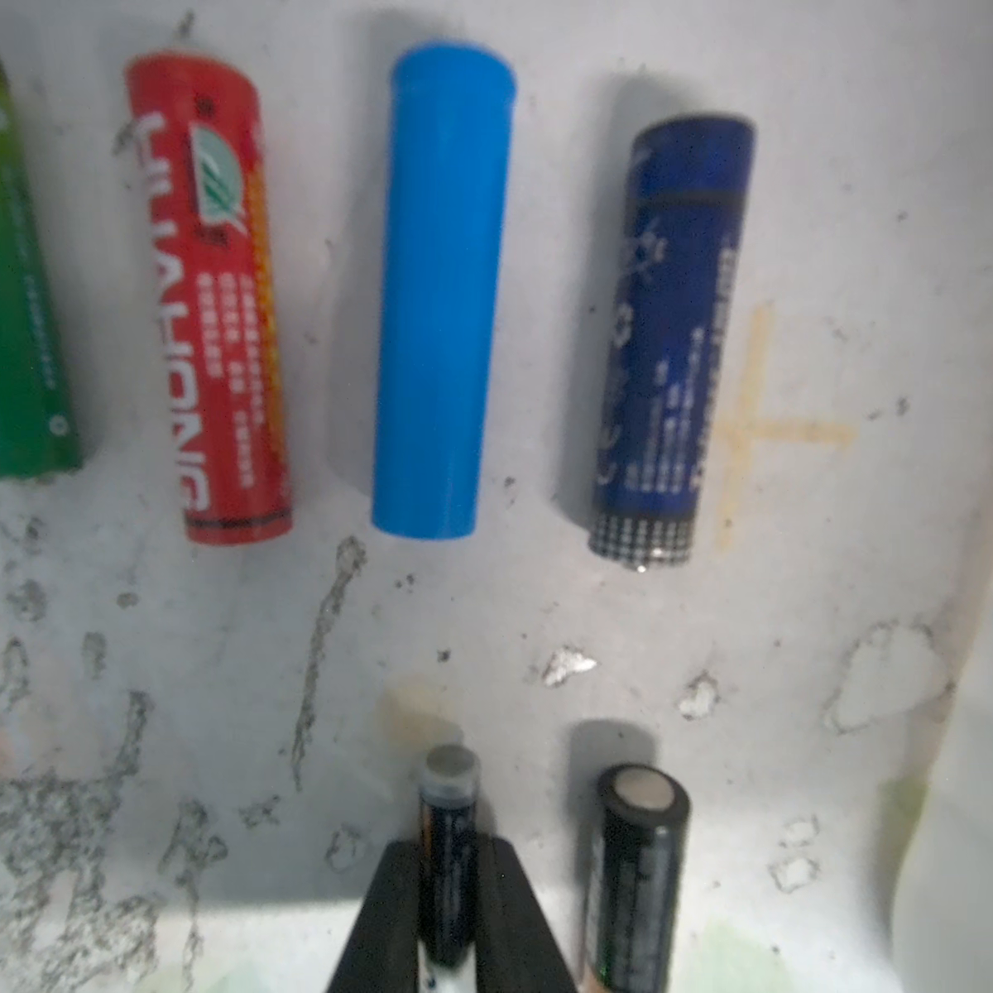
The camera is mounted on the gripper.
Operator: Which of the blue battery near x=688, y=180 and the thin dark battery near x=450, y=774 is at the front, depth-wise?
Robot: The blue battery
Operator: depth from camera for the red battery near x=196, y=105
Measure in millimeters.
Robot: 55 mm
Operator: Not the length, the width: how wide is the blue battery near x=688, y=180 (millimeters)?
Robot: 12 mm
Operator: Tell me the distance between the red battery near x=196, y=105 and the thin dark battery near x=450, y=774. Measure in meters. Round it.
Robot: 0.08 m
